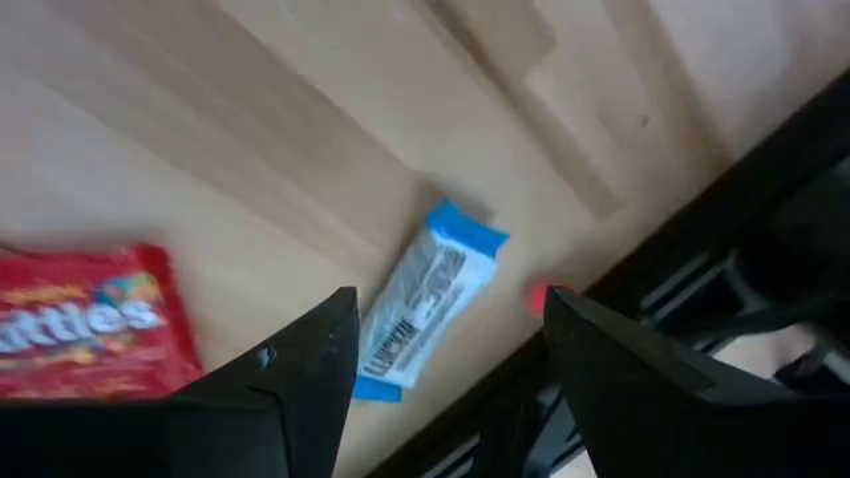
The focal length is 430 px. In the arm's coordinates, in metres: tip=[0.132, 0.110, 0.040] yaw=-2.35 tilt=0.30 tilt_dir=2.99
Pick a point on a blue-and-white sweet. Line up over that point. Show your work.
Blue-and-white sweet: pixel (419, 304)
Spot straight below the gripper: (432, 218)
Error right in the picture ≈ -0.006 m
Error up in the picture ≈ -0.032 m
Picture right, in the arm's axes = (cos(yaw), sin(yaw)) = (cos(-2.35), sin(-2.35)) = (-0.703, -0.711)
Picture up, in the arm's axes = (-sin(yaw), cos(yaw)) = (0.711, -0.703)
Move = error right × picture right + error up × picture up = -0.006 × (-0.703, -0.711) + (-0.032) × (0.711, -0.703) = (-0.019, 0.027) m
New position = tip + move = (0.132, 0.110) + (-0.019, 0.027) = (0.113, 0.137) m
Distance to move = √((-0.019)² + 0.027²) = 0.033 m
Lined up to begin with (within 0.02 m)? 0.033 ≥ 0.02, so no
